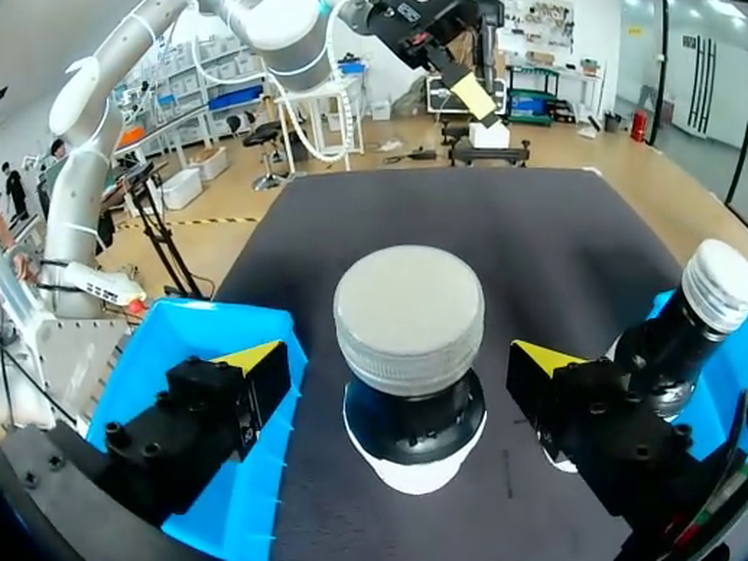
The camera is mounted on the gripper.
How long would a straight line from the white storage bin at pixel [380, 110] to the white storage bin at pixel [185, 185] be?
100.9 inches
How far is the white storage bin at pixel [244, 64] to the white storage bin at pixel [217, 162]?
65.9 inches
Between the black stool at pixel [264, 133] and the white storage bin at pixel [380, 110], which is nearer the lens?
The black stool
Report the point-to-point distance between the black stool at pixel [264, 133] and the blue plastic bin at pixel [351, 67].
45.5 inches
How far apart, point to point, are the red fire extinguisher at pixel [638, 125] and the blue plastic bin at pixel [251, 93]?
204.9 inches
